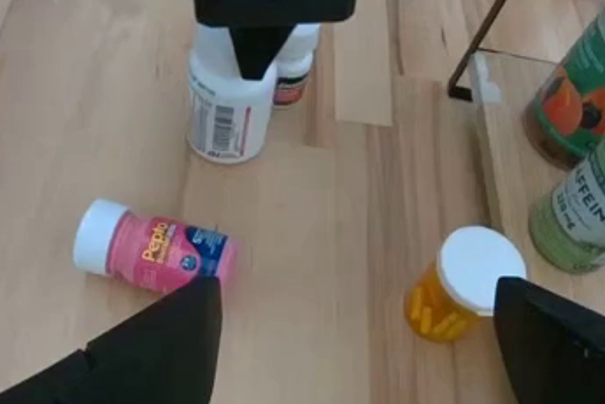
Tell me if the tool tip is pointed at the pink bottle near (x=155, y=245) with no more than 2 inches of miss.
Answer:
no
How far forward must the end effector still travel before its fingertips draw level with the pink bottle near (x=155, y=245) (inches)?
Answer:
6.3
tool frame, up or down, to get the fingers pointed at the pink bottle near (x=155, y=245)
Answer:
down
